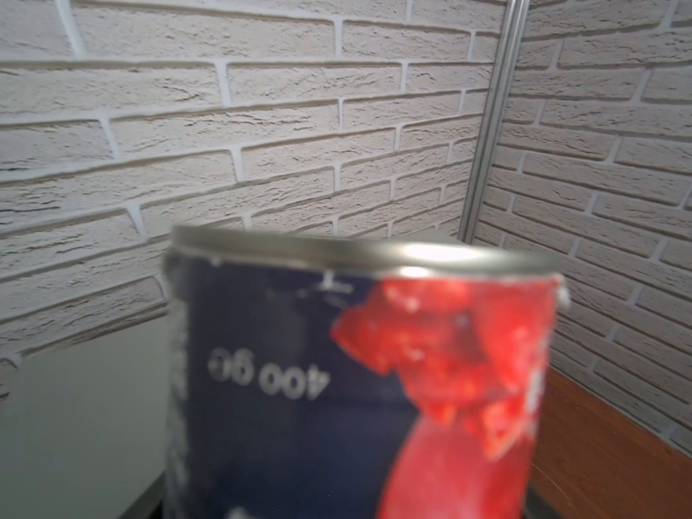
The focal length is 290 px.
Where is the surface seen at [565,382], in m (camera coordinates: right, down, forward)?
(0.497, 0.262, 0.667)

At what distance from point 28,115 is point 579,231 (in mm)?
870

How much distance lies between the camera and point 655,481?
505 mm

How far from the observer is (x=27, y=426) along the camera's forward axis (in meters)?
0.212

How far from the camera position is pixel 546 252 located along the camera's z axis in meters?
0.689

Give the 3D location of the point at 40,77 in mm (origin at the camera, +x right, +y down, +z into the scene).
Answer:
(-291, -162, 276)

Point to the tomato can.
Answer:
[360, 382]

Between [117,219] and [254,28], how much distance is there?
0.276 m

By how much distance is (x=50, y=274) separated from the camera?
33.6 cm

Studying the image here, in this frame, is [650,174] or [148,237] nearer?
[148,237]

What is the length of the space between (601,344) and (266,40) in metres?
0.836

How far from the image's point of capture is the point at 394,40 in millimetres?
486

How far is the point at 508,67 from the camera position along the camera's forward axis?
0.640 m

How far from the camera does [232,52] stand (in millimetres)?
359

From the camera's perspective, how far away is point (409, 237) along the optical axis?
725 mm

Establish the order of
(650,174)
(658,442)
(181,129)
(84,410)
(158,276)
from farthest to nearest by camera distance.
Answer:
1. (658,442)
2. (650,174)
3. (158,276)
4. (181,129)
5. (84,410)

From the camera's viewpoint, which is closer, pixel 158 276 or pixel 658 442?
pixel 158 276

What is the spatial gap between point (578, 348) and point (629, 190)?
0.344 meters
